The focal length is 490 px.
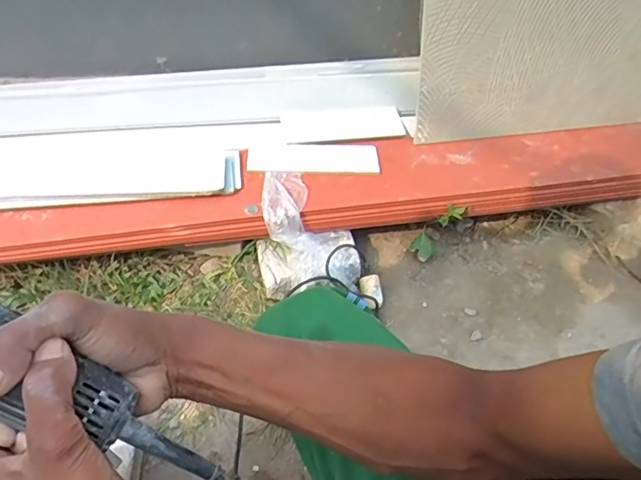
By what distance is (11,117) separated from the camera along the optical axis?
3.564 ft

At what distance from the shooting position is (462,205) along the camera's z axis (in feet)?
3.531

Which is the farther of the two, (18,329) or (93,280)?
(93,280)

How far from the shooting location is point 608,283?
1.167 metres

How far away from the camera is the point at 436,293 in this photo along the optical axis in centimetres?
109.2

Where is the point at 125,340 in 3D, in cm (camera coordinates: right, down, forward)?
(-12.8, 6.7, 31.9)

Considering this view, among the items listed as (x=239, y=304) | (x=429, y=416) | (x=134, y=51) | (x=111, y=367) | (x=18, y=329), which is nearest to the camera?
(x=18, y=329)

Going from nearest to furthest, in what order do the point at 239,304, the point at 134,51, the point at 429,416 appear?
1. the point at 429,416
2. the point at 239,304
3. the point at 134,51

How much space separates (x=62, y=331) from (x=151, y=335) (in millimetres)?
60

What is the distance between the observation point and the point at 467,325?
1.027 m

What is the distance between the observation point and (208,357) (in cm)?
35.8

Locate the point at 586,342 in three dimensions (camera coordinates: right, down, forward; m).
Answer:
(0.545, 0.211, 1.026)

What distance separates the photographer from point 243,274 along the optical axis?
1070mm

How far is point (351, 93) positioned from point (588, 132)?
67.3 centimetres

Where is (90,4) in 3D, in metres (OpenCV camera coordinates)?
(-0.497, -0.509, 1.046)

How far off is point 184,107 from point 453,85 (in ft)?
2.138

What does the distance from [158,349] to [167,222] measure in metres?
0.644

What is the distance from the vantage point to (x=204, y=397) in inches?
14.29

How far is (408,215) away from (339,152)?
219 millimetres

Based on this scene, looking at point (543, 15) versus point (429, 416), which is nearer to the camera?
point (429, 416)

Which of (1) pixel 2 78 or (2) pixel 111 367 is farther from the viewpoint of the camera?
(1) pixel 2 78

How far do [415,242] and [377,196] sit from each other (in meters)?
0.172

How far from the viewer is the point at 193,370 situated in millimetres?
355
